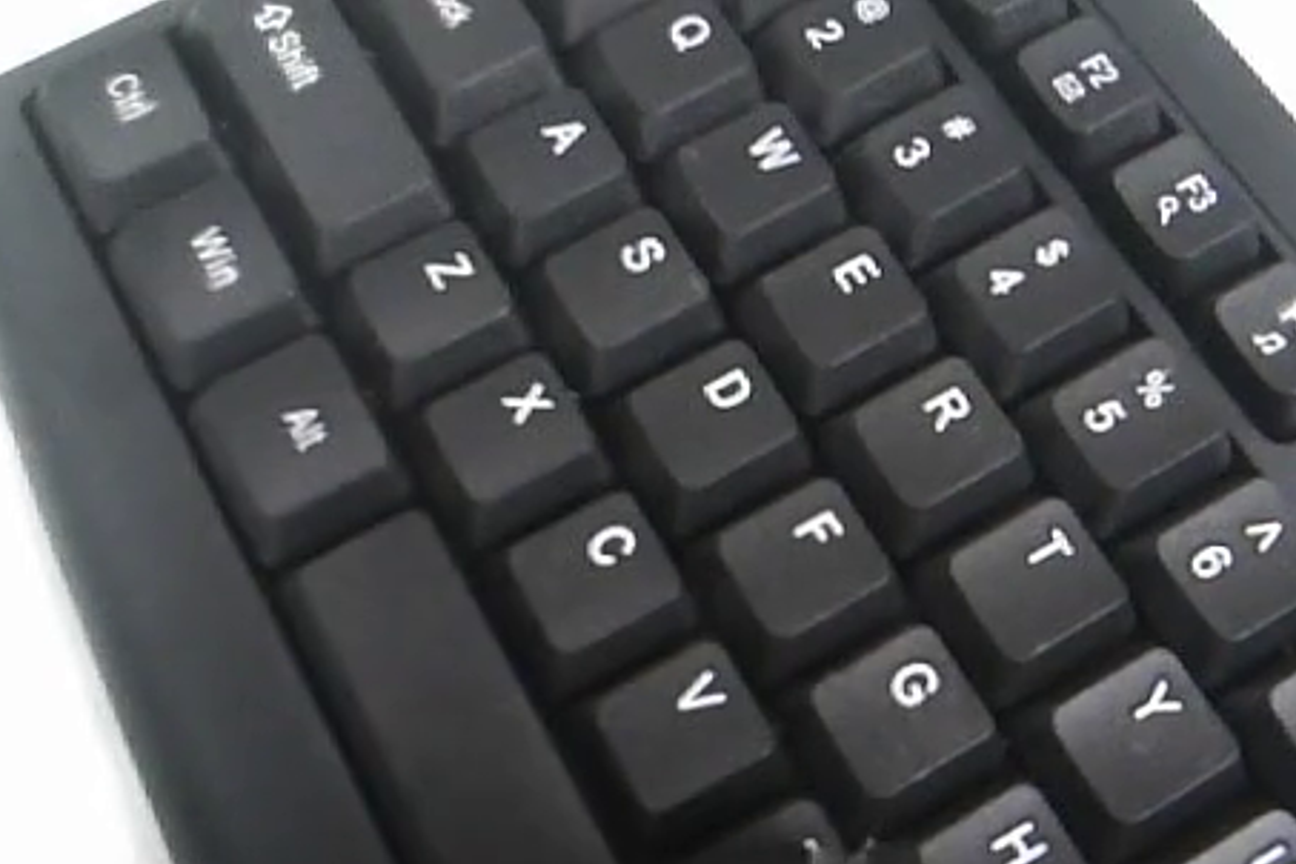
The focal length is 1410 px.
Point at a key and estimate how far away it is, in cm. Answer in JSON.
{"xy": [301, 90], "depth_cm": 16.3}
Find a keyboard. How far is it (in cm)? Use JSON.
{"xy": [627, 447], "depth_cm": 15.0}
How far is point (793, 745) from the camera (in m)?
0.139
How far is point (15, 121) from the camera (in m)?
0.168
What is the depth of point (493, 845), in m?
0.136
